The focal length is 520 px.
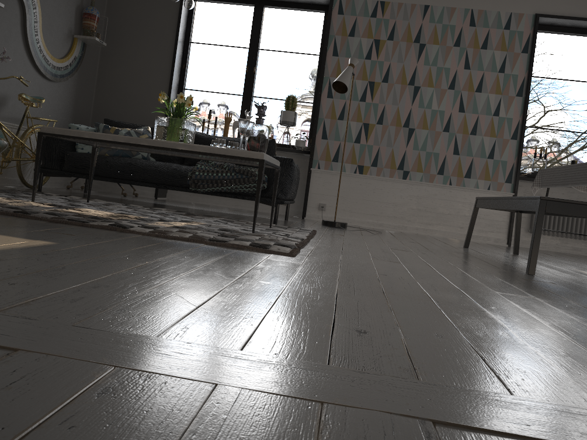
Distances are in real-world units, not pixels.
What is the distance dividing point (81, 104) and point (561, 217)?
224 inches

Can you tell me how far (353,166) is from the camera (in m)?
5.95

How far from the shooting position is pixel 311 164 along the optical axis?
235 inches

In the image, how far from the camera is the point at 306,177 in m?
6.29

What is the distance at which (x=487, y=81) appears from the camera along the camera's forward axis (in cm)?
575

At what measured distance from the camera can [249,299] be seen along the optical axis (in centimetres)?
138

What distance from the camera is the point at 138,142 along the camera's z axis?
3160 millimetres

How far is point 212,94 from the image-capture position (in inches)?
1474

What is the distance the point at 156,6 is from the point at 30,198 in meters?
3.58

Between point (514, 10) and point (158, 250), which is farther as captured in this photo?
point (514, 10)

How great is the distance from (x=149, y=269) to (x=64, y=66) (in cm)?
470

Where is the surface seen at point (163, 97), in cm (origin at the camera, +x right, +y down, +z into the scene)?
(-87, -82, 342)

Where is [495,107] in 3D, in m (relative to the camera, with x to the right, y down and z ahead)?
(2.28, -1.27, 5.75)

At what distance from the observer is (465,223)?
230 inches

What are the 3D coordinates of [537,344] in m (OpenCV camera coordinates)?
(0.61, 0.31, 1.31)

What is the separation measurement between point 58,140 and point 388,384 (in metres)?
4.46

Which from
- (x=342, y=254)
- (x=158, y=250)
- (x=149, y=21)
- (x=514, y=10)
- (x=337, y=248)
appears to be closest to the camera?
(x=158, y=250)

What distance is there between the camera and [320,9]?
6.10 metres

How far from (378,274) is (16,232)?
1460mm

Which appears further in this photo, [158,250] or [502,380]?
[158,250]

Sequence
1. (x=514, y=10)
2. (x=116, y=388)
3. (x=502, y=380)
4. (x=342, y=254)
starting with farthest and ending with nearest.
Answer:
(x=514, y=10) > (x=342, y=254) > (x=502, y=380) > (x=116, y=388)

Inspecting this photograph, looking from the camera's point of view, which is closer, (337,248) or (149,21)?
(337,248)

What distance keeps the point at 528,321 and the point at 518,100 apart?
482 centimetres
